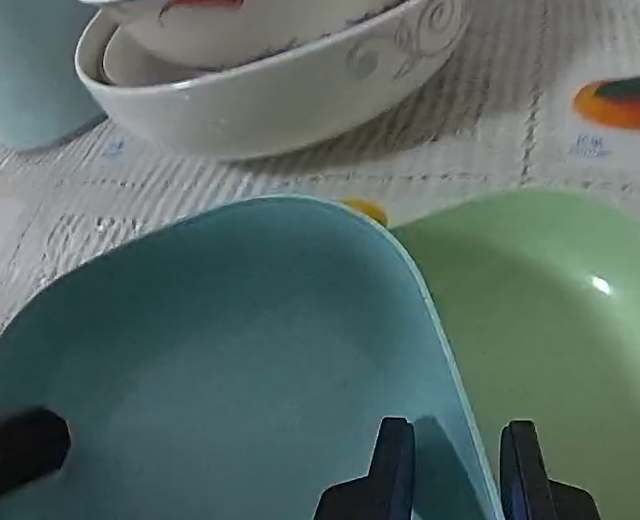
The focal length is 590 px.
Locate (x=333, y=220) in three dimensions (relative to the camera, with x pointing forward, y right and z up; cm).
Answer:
(13.7, 0.3, 0.9)

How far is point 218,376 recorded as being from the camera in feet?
0.498

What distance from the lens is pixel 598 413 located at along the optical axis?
151 millimetres

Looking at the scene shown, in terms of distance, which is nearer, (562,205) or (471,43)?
(562,205)

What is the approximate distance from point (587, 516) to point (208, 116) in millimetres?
180

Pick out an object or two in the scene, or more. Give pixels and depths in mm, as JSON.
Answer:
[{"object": "big bowl", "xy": [292, 97], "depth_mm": 200}]

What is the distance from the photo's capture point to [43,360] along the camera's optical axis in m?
0.163

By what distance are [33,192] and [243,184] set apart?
0.144m

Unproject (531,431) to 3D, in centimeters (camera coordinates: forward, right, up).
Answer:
(9.9, 3.8, -3.1)

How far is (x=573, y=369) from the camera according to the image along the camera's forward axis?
0.161 meters

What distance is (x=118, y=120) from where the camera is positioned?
0.236 m

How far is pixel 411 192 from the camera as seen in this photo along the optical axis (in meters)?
0.220

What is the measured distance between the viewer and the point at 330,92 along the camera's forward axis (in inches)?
7.97

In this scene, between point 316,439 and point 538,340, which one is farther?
point 538,340

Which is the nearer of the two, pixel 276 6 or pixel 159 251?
pixel 159 251

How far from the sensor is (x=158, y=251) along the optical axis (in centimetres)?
15.7

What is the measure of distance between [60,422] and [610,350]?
165mm

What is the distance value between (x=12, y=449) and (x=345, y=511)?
10.1 cm
